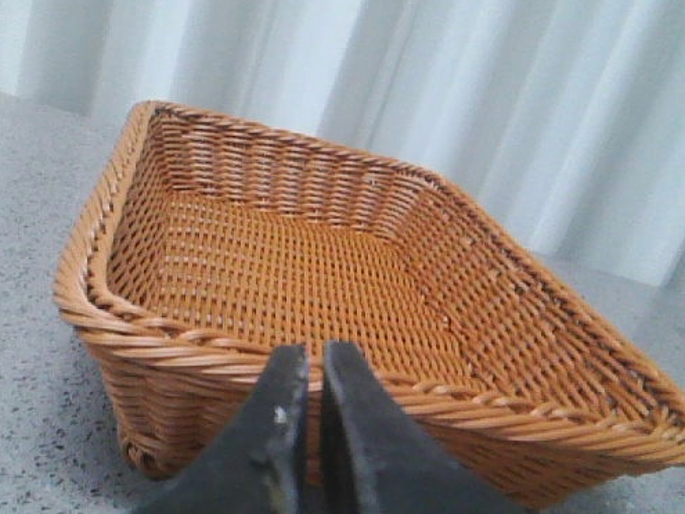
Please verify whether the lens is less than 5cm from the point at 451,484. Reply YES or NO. NO
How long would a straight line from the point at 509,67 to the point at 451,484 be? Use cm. Just about 64.8cm.
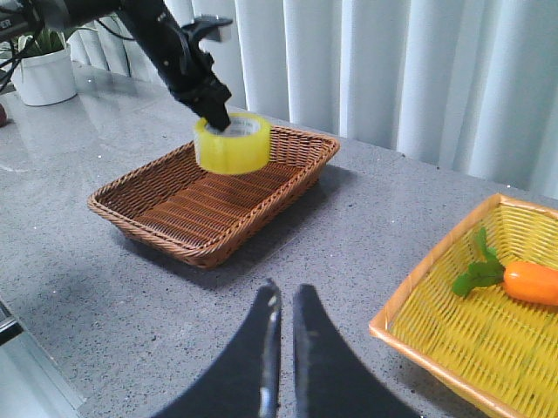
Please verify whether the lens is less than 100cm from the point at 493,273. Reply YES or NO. YES
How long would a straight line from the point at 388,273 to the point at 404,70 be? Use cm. Just about 38.9cm.
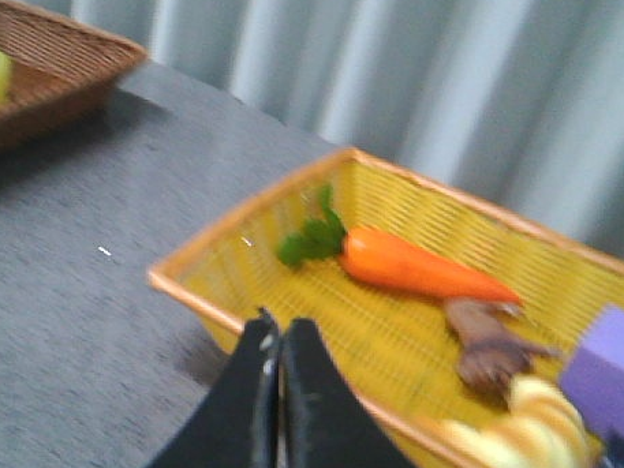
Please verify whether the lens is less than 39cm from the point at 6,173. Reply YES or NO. NO
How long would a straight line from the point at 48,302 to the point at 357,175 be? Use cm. Just about 28.0cm.
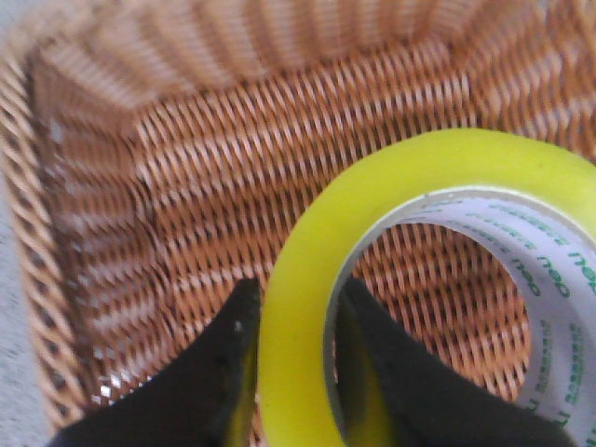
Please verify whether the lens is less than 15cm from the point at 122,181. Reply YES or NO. NO
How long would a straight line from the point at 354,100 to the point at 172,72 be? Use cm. Just about 8.7cm.
